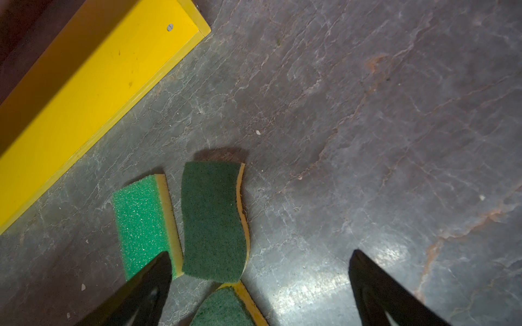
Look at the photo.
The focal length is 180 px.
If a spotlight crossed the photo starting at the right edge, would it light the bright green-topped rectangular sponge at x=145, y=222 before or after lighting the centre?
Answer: After.
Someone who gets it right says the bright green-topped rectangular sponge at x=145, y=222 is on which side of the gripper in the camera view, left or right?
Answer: Left.
